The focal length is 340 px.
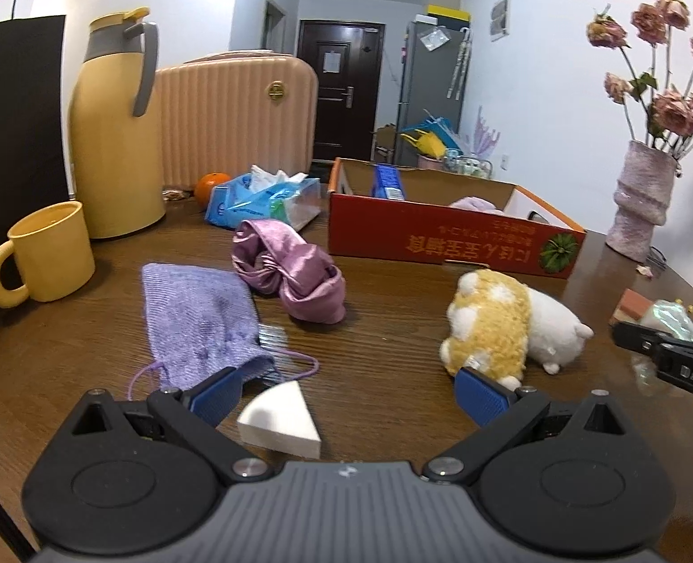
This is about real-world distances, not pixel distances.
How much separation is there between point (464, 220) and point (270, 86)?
0.347 metres

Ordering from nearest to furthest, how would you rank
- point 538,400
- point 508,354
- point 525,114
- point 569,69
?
point 538,400, point 508,354, point 569,69, point 525,114

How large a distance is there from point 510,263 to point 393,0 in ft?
15.855

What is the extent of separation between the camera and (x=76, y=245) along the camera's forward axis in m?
0.258

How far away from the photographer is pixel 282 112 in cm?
46.1

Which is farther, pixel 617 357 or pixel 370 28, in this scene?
pixel 370 28

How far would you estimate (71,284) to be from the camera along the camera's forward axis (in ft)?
0.846

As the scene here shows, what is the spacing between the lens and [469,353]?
19.3 cm

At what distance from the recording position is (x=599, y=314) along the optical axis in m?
0.314

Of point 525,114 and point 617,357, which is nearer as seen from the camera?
point 617,357

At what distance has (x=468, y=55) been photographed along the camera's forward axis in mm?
2347

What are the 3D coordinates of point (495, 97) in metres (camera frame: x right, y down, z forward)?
(0.997, -1.236, 1.845)

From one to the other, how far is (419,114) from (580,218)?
7.006 feet

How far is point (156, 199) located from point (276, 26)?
4.026 m

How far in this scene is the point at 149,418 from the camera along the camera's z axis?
3.08 inches

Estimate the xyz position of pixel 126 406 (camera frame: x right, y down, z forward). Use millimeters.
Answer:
(-66, 37, 80)

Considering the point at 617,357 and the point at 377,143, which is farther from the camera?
the point at 377,143

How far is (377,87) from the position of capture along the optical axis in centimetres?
410.3

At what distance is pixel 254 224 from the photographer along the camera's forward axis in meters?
0.282

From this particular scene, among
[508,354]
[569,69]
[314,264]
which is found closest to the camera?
[508,354]

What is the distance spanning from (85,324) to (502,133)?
2167mm

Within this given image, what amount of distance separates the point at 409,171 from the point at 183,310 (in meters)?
0.445

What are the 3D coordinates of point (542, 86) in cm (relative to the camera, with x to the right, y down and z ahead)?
(95.6, -96.3, 123.0)
